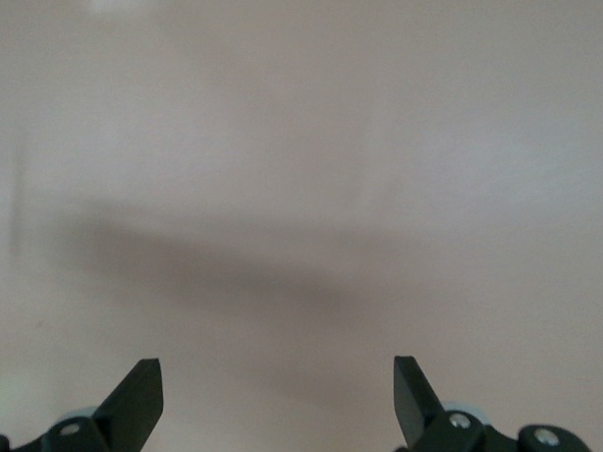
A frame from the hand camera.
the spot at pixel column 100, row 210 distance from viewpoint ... 698 mm
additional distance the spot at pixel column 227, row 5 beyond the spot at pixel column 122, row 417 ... 473 mm
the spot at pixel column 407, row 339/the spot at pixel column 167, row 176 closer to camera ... the spot at pixel column 407, row 339
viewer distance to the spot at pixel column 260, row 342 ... 617 mm
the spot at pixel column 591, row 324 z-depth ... 473 mm
